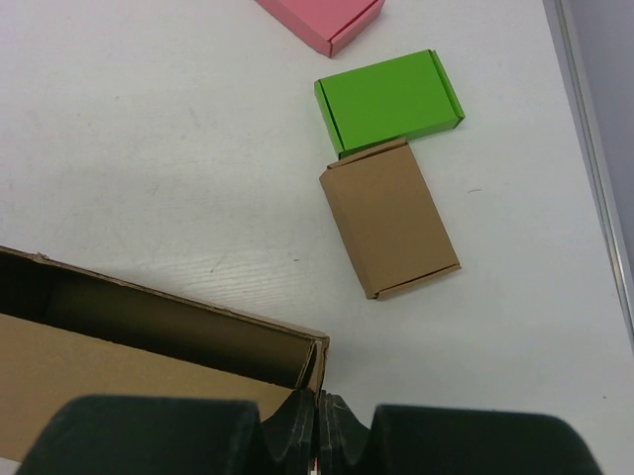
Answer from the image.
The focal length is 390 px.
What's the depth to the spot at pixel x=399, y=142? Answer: 361 mm
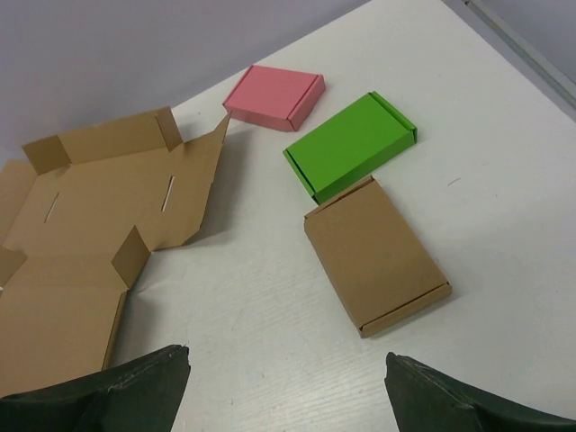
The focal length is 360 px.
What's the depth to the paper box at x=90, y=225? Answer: 491 mm
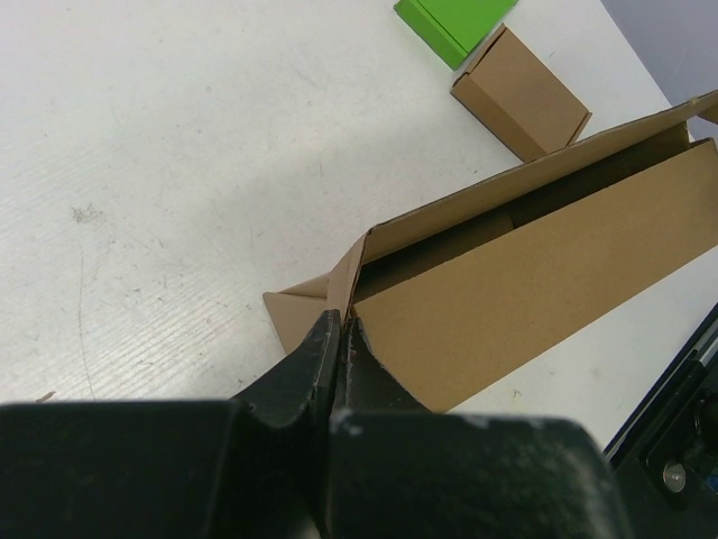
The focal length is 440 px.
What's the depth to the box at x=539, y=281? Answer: 211 mm
